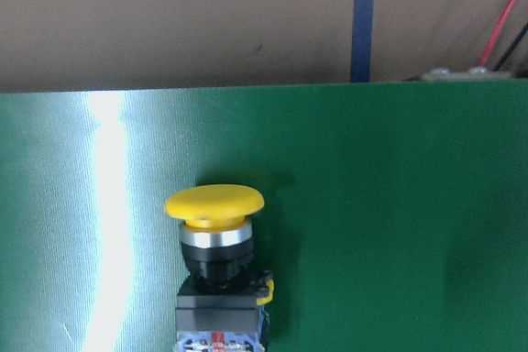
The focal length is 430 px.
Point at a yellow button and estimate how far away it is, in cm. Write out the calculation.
Location: (217, 205)
Endpoints: (165, 206), (262, 206)
Apparent size = 262 - 165 = 97 px
Real size ~ 3.8 cm
Distance from the camera = focal length * real size / apparent size = 430 * 3.8 / 97 = 16.8 cm
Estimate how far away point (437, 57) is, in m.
0.224
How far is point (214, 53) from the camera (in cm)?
24.0
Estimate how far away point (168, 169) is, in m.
0.186
